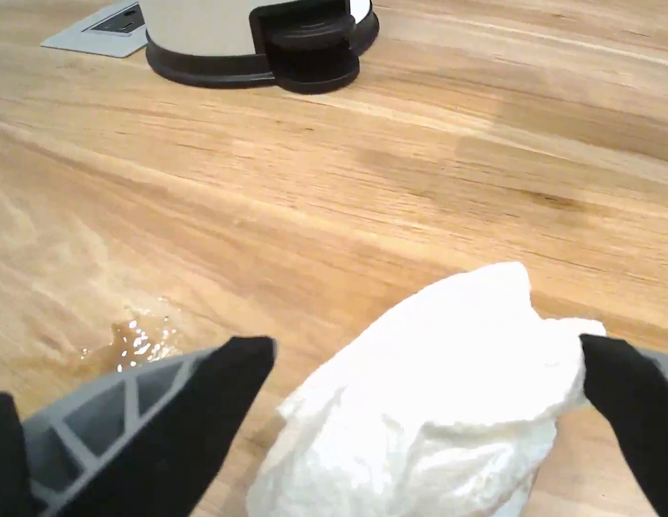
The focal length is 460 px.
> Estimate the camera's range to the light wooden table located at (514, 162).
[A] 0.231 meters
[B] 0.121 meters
[A] 0.231 meters
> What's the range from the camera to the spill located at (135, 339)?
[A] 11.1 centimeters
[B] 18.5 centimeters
[B] 18.5 centimeters
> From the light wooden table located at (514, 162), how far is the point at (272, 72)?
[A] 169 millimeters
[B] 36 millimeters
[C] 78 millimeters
[A] 169 millimeters
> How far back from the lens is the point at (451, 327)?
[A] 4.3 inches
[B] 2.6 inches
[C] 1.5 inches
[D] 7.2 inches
[A] 4.3 inches
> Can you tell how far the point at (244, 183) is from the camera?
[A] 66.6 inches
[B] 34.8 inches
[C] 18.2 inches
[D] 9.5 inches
[D] 9.5 inches
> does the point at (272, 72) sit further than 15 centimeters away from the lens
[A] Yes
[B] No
[A] Yes
